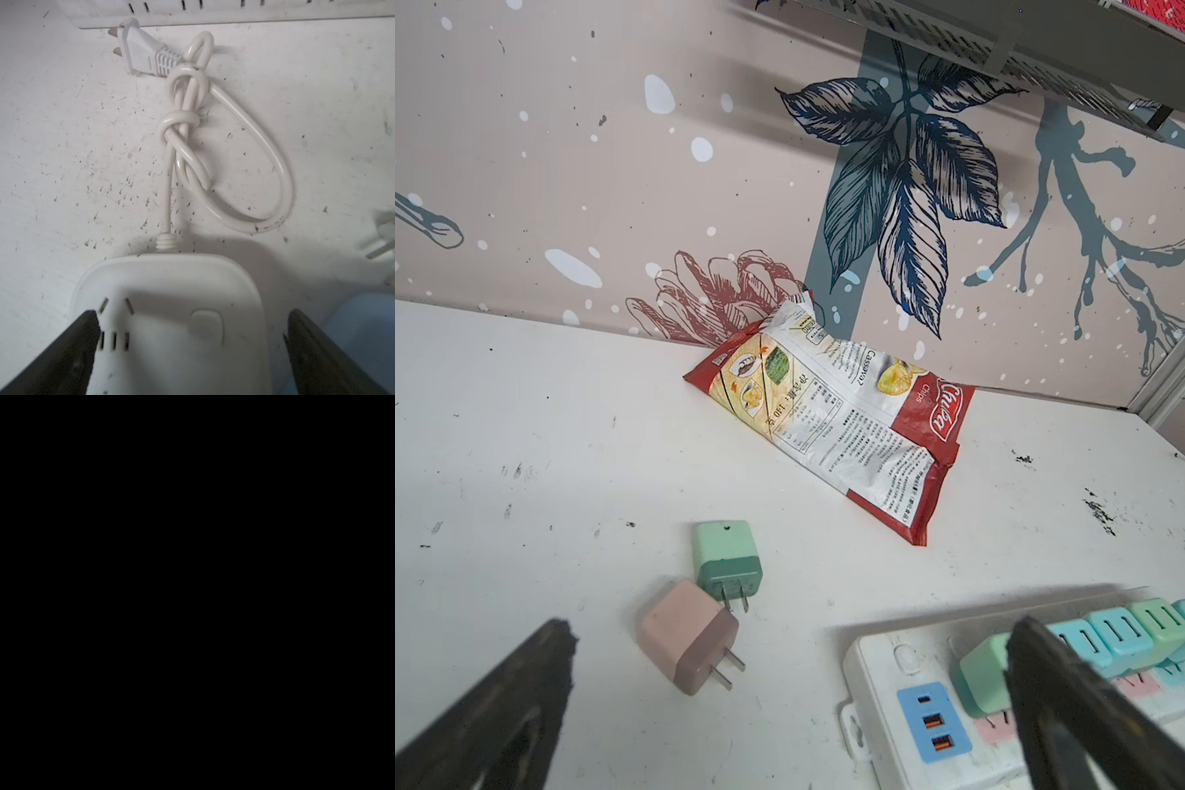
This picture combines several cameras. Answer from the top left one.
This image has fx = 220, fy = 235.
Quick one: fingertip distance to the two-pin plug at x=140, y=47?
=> 5.9in
